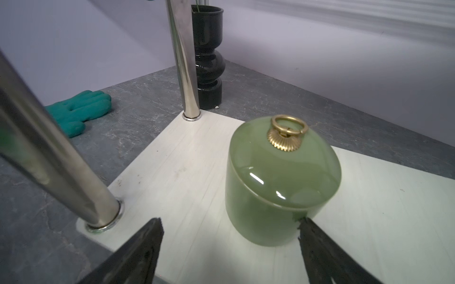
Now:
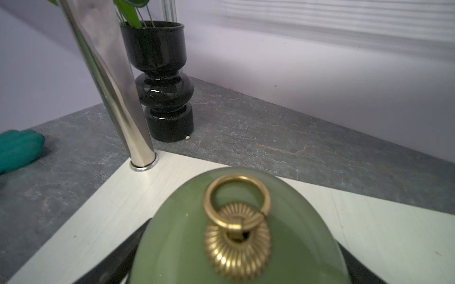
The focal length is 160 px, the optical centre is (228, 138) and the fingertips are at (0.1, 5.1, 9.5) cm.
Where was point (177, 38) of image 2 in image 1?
[217, 21]
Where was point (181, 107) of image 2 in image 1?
[213, 81]
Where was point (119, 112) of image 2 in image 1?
[184, 75]
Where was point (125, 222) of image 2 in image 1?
[186, 147]
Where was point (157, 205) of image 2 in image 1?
[204, 141]
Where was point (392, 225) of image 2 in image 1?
[373, 173]
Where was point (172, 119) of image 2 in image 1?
[206, 90]
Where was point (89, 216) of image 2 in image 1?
[163, 142]
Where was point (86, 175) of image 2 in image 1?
[144, 127]
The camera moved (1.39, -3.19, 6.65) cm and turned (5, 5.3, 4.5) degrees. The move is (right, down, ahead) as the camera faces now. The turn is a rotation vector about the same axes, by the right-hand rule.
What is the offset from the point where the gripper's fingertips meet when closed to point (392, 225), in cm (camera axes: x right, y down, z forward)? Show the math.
Same point in image 1: (373, 173)
Lens distortion: small
Corrected for the turn = (373, 173) rotated by (-5, -5.3, -4.5) degrees = (353, 174)
Disparity in y = 174 - 225 = -51 px
Pixels from centre = 174 - 138 = 36 px
Depth = (focal length * move down - pixels from centre * move ahead) / disparity = (160 * (-3.19) - 36 * 6.65) / (-51) = (-510.4 - 239.4) / (-51) = -749.8 / (-51) = 14.7 cm
Right of the camera ~ 15.1 cm
Down from the camera ~ 7.6 cm
From the fingertips = (right, down, depth) - fingertips = (15.1, 7.6, 14.7) - (0.1, 5.1, 9.5) = (15.0, 2.5, 5.2) cm
Between the fingers? no
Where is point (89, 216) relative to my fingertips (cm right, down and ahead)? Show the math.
Same point in image 1: (163, 142)
Lens distortion: small
Corrected for the turn = (163, 142) rotated by (-5, -5.3, -4.5) degrees = (146, 162)
Disparity in x = 146 - 89 = 57 px
Pixels from centre = 146 - 228 = -82 px
Depth = (focal length * move right - pixels from centre * move ahead) / disparity = (160 * 1.39 - (-82) * 6.65) / 57 = (222.4 - (-545.3)) / 57 = 767.7 / 57 = 13.5 cm
Right of the camera ~ -11.8 cm
Down from the camera ~ 6.2 cm
From the fingertips = (right, down, depth) - fingertips = (-11.8, 6.2, 13.5) - (0.1, 5.1, 9.5) = (-11.9, 1.1, 4.0) cm
Between the fingers? no
